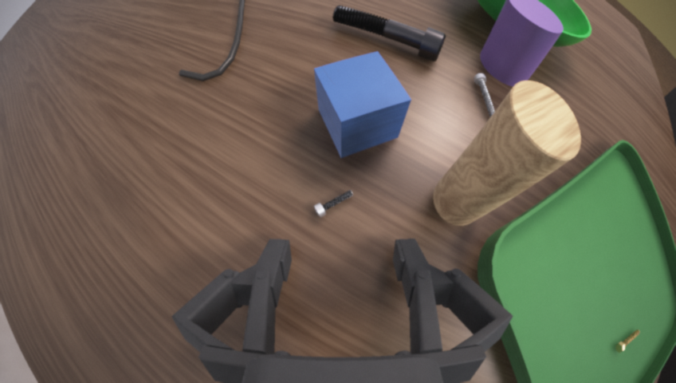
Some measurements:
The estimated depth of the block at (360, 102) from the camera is 5.3 inches.
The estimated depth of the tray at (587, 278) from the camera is 5.3 inches.
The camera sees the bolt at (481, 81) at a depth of 7.2 inches.
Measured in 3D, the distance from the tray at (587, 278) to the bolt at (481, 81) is 6.5 inches.
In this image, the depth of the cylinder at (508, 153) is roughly 3.2 inches.
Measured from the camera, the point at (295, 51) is 7.9 inches away.
